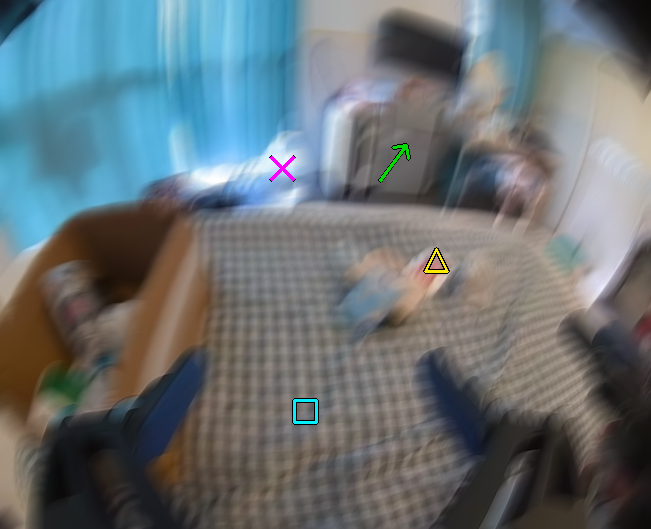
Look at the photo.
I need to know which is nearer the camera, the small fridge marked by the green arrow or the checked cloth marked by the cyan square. The checked cloth is nearer the lens.
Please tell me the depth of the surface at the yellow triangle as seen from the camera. Approximately 38.5 cm.
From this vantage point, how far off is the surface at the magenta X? Approximately 138.4 cm.
